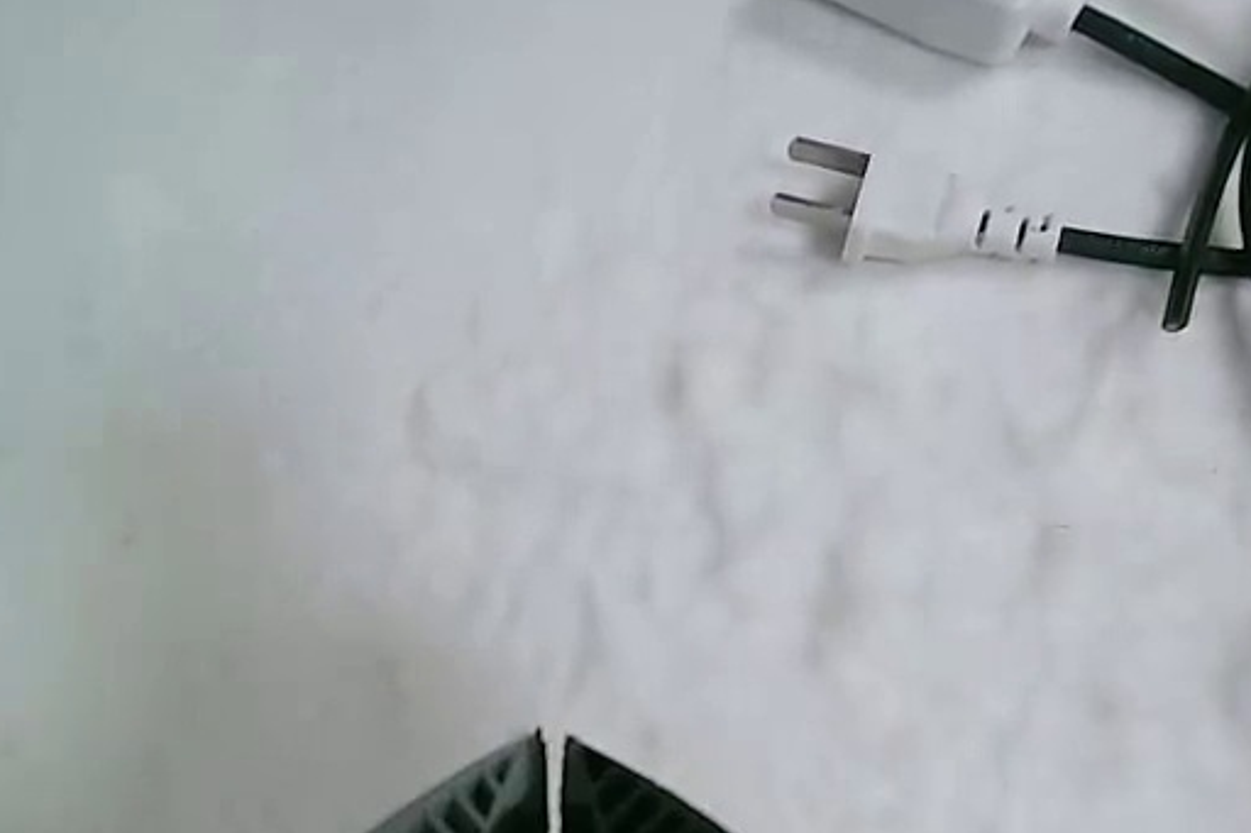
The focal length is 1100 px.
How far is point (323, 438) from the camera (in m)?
0.219
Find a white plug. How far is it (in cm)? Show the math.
Pixel: (912, 211)
Opposite edges: (907, 260), (928, 167)
Span in pixels = sqrt((928 - 907)^2 + (260 - 167)^2) = 95 px
True span ≈ 1.7 cm
Distance = focal length * true span / span in pixels = 1100 * 1.7 / 95 = 19.7 cm
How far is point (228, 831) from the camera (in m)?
0.197
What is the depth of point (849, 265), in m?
0.211
